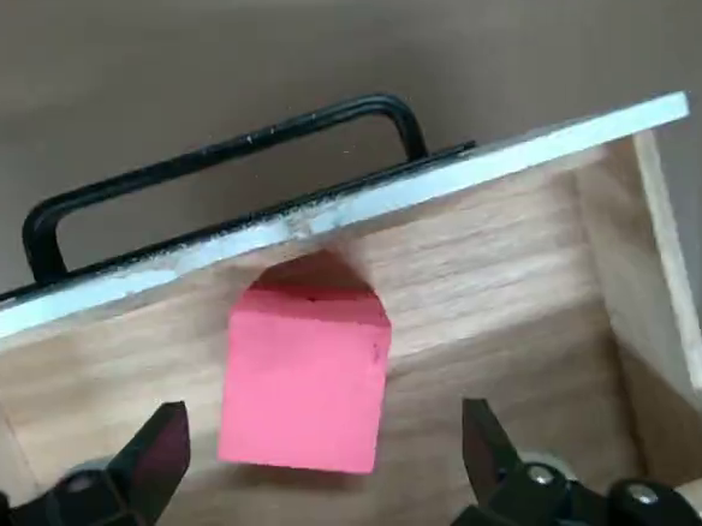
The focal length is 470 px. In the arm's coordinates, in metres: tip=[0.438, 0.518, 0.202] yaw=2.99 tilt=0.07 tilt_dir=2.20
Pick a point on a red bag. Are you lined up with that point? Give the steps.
Red bag: pixel (305, 358)
Going straight down, the gripper lands at: (329, 379)
Offset right in the picture ≈ -0.008 m
Offset up in the picture ≈ 0.009 m
Picture right, in the arm's axes = (cos(yaw), sin(yaw)) = (cos(2.99), sin(2.99)) = (-0.989, 0.151)
Picture up, in the arm's axes = (-sin(yaw), cos(yaw)) = (-0.151, -0.989)
Move = offset right × picture right + offset up × picture up = -0.008 × (-0.989, 0.151) + 0.009 × (-0.151, -0.989) = (0.007, -0.010) m
New position = tip + move = (0.438, 0.518) + (0.007, -0.010) = (0.445, 0.508) m
Distance to move = √(0.007² + (-0.010)²) = 0.012 m
Lined up (within 0.02 m)? 0.012 < 0.02, so yes
